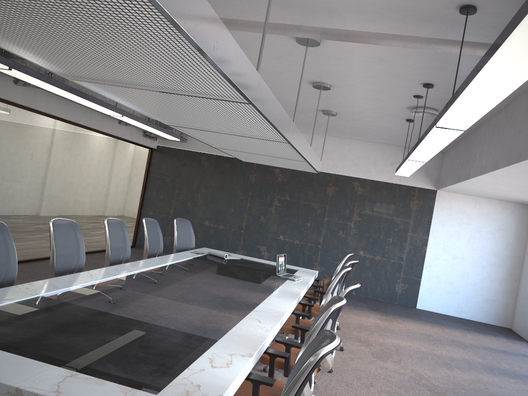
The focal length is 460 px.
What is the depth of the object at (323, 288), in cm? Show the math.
Edge pixels: (329, 277), (320, 296)
True span ≈ 31.6 cm
Span in pixels = √((329 − 320)² + (296 − 277)²) = 21 px
Depth = focal length × true span / span in pixels = 460 × 31.6 / 21 = 692.2 cm
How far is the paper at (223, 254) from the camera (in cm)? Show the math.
Edge pixels: (207, 251), (240, 259)
True span ≈ 51.1 cm
Span in pixels = √((240 − 207)² + (259 − 251)²) = 34 px
Depth = focal length × true span / span in pixels = 460 × 51.1 / 34 = 691.4 cm
